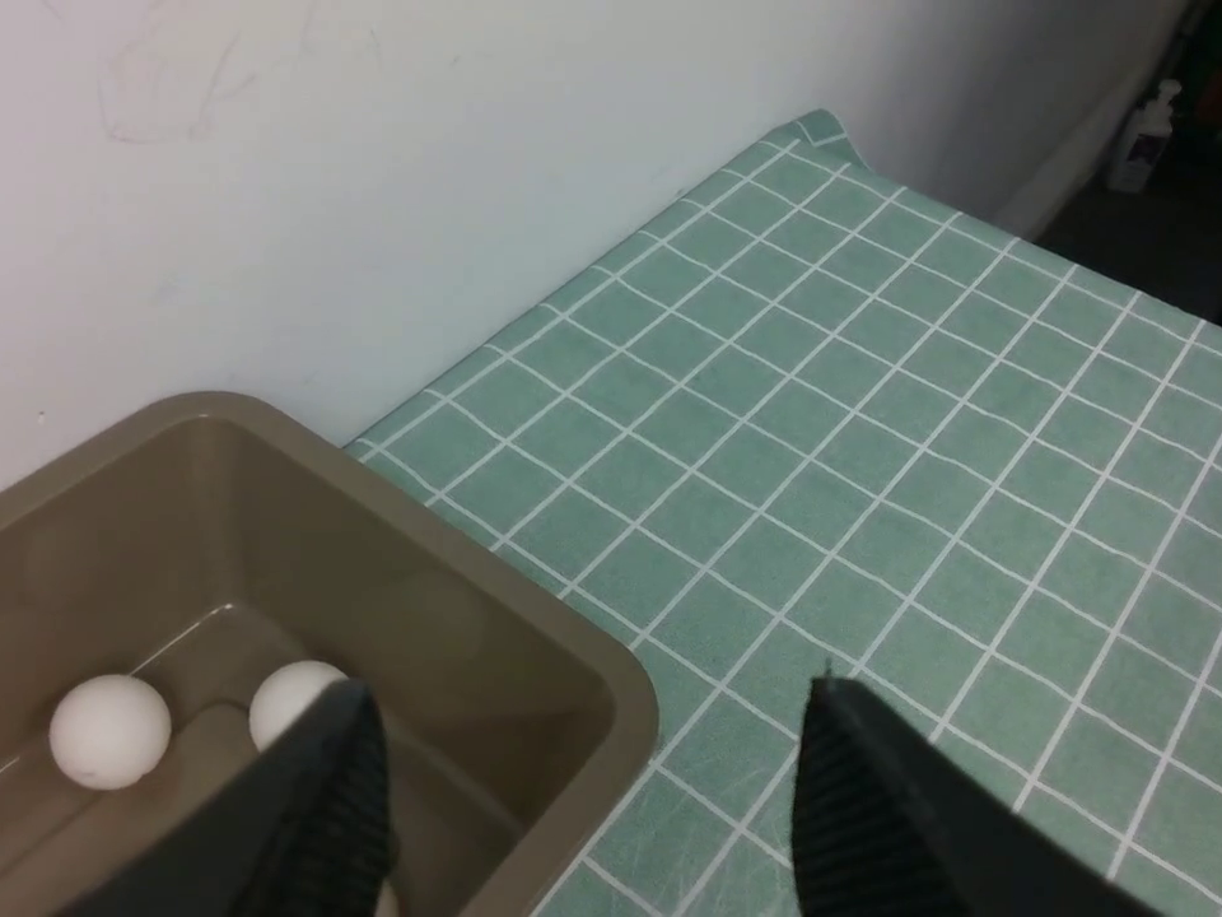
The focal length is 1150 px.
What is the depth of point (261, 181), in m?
0.420
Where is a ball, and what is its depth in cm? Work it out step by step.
Location: (110, 721)
Opposite edges: (69, 691), (148, 771)
Size in pixels = √((148 − 69)² + (771 − 691)²) = 112 px
True size ≈ 3.9 cm
Distance = focal length × true size / size in pixels = 1150 × 3.9 / 112 = 40.0 cm
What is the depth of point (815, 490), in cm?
57.7
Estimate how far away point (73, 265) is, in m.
0.376
